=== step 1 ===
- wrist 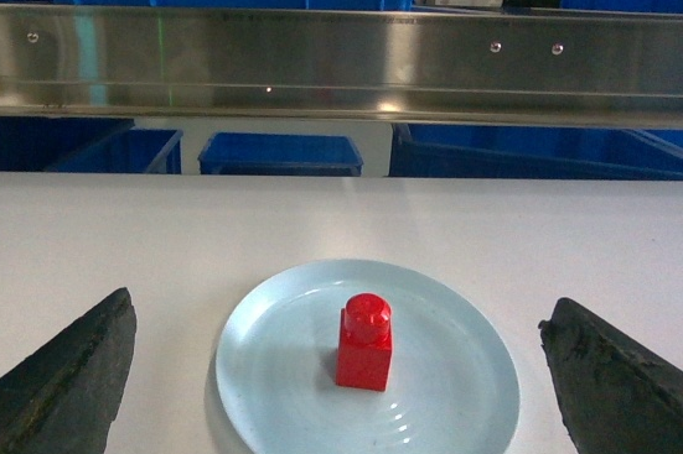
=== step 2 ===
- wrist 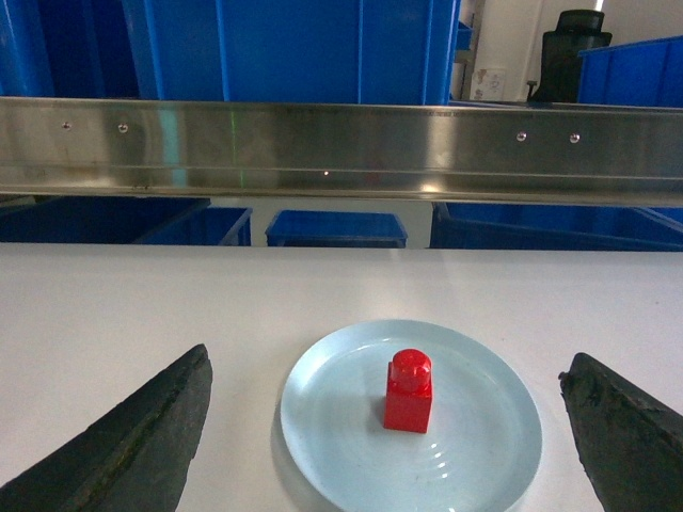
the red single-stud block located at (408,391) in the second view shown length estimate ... 2.4 in
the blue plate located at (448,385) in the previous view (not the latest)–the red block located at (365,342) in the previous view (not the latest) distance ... 2.6 in
